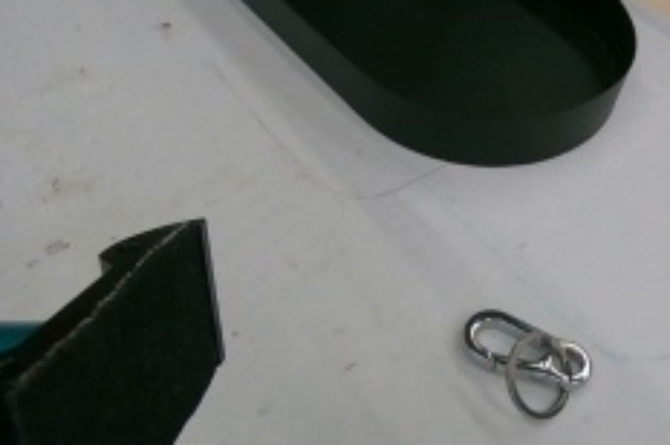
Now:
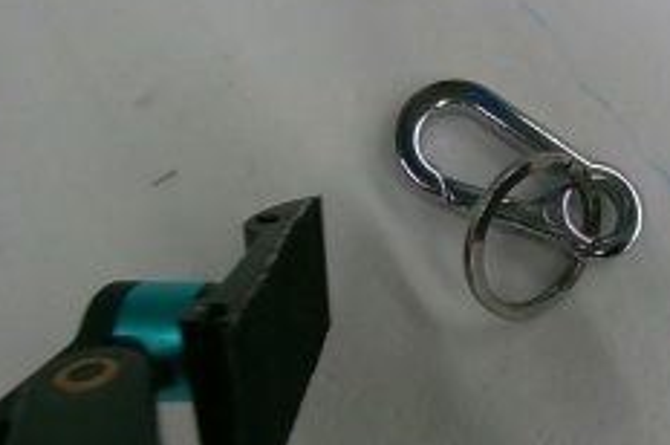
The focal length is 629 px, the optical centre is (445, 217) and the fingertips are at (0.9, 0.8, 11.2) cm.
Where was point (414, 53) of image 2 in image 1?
[466, 300]
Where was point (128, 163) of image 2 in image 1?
[331, 360]
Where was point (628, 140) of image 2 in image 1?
[578, 332]
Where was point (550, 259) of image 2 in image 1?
[551, 394]
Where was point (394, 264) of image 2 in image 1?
[469, 400]
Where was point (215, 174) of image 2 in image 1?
[374, 362]
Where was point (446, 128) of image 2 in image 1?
[488, 334]
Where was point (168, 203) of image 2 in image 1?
[352, 378]
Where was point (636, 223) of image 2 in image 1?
[587, 368]
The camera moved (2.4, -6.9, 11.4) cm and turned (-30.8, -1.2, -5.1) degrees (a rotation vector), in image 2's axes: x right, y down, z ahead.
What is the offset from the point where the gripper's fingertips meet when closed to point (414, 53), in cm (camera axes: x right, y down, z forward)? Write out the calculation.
In image 1: (466, 300)
Lens distortion: small
Without the rotation = (466, 300) rotated by (30.8, 1.2, 5.1) degrees = (490, -51)
Disparity in y = -51 - 53 = -104 px
Pixels from centre = -51 - 217 = -268 px
Depth = (focal length * move down - pixels from centre * move ahead) / disparity = (629 * (-6.9) - (-268) * 11.4) / (-104) = (-4340.1 - (-3055.2)) / (-104) = -1284.9 / (-104) = 12.4 cm
Right of the camera = (x - centre x) * depth / focal length = (414 - 445) * 12.4 / 629 = -0.6 cm
Down from the camera = (y - centre y) * depth / focal length = (53 - 217) * 12.4 / 629 = -3.2 cm
Offset = (right, down, depth) - fingertips = (-0.6, -3.2, 12.4) - (0.9, 0.8, 11.2) = (-1.5, -4.0, 1.2) cm
If I closed now, would that point be between the fingertips? no
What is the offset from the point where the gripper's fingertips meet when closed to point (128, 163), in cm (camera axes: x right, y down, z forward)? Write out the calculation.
In image 1: (331, 360)
Lens distortion: small
Without the rotation = (331, 360) rotated by (30.8, 1.2, 5.1) degrees = (345, 3)
Disparity in x = 345 - 128 = 217 px
Pixels from centre = 345 - 445 = -100 px
Depth = (focal length * move right - pixels from centre * move ahead) / disparity = (629 * 2.4 - (-100) * 11.4) / 217 = (1509.6 - (-1140)) / 217 = 2649.6 / 217 = 12.2 cm
Right of the camera = (x - centre x) * depth / focal length = (128 - 445) * 12.2 / 629 = -6.1 cm
Down from the camera = (y - centre y) * depth / focal length = (163 - 217) * 12.2 / 629 = -1.0 cm
Offset = (right, down, depth) - fingertips = (-6.1, -1.0, 12.2) - (0.9, 0.8, 11.2) = (-7.0, -1.8, 1.0) cm
If I closed now, would that point be between the fingertips? no
